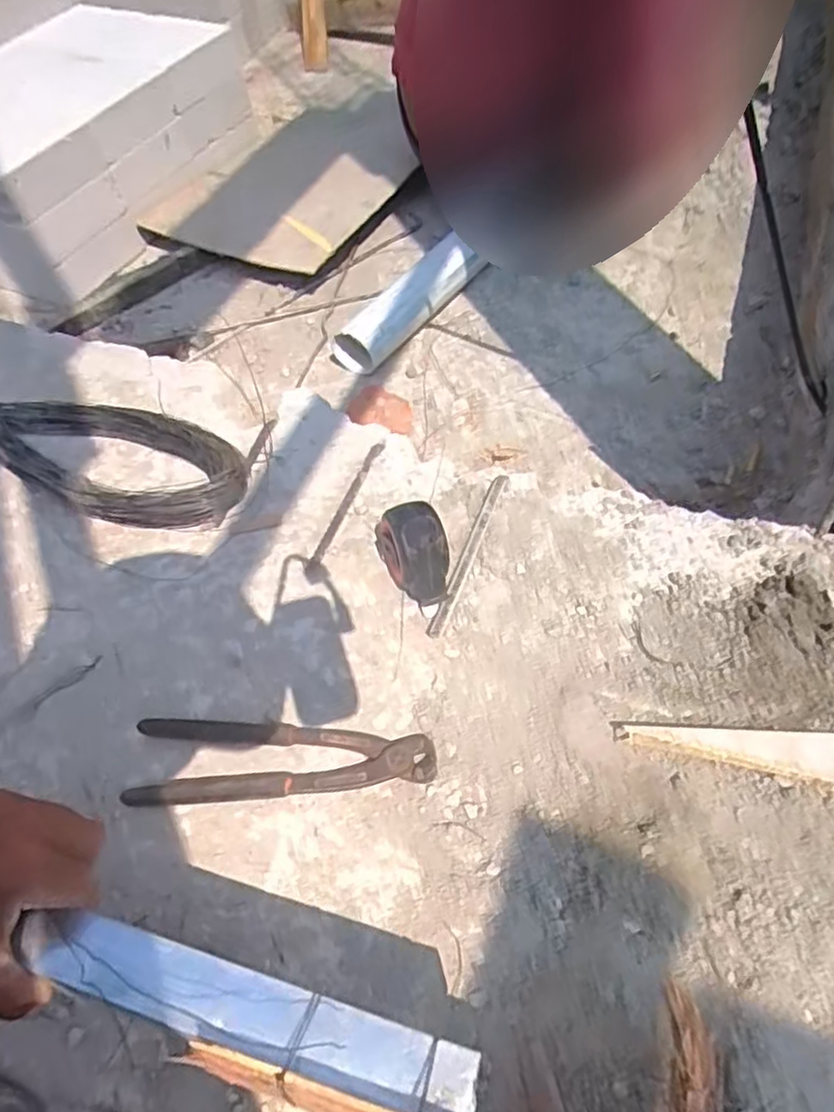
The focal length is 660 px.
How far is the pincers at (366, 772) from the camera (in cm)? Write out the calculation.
Edge pixels: (148, 785), (428, 782)
True size ≈ 20.3 cm
Size in the image = √((428 − 148)² + (785 − 782)²) = 280 px
Distance = focal length × true size / size in the image = 660 × 20.3 / 280 = 47.9 cm
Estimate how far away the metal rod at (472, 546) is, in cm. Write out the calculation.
Edge pixels: (502, 474), (431, 638)
True size ≈ 15.7 cm
Size in the image = √((502 − 431)² + (638 − 474)²) = 179 px
Distance = focal length × true size / size in the image = 660 × 15.7 / 179 = 57.9 cm
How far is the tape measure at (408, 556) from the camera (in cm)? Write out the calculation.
Edge pixels: (399, 504), (433, 606)
True size ≈ 8.8 cm
Size in the image = √((433 − 399)² + (606 − 504)²) = 108 px
Distance = focal length × true size / size in the image = 660 × 8.8 / 108 = 53.8 cm
